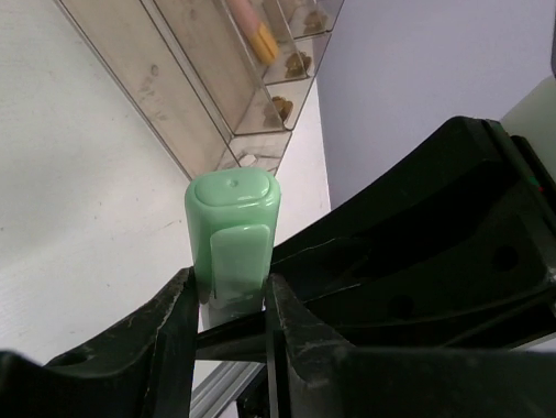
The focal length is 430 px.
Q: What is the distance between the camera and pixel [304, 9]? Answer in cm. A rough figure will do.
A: 53 cm.
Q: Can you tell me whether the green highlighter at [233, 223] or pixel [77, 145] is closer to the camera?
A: The green highlighter at [233, 223].
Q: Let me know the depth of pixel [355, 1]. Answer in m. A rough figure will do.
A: 0.64 m.
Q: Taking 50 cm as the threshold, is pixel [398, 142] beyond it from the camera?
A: Yes.
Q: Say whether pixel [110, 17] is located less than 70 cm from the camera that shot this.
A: Yes.
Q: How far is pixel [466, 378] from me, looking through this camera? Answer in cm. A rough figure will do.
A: 3 cm.
